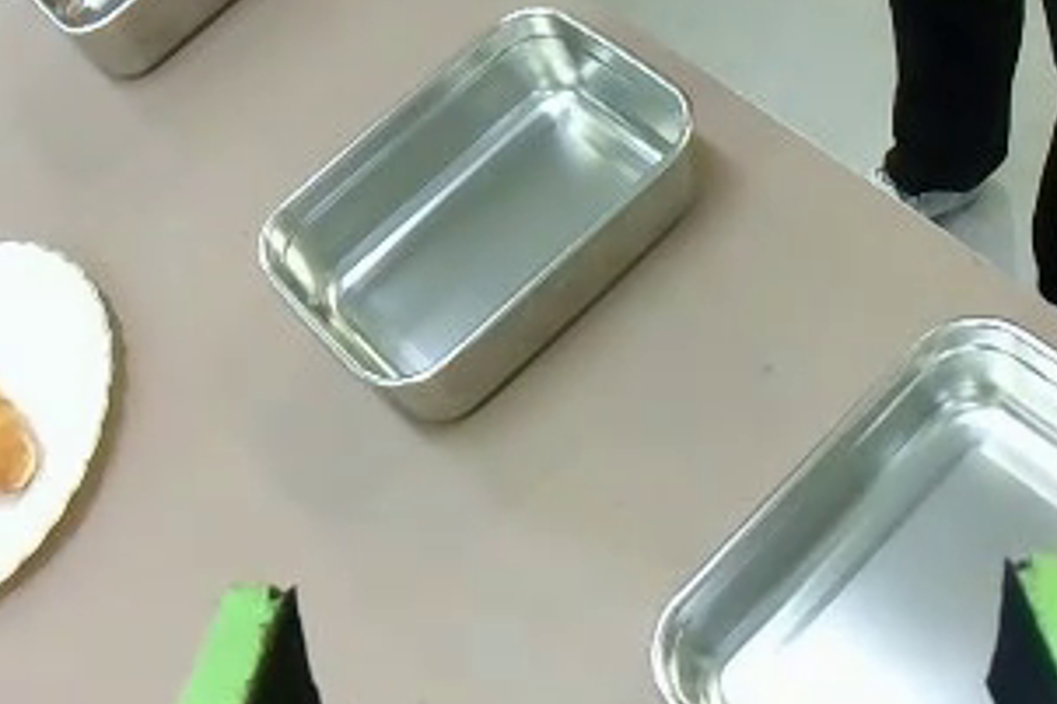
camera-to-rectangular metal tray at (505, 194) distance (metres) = 0.604
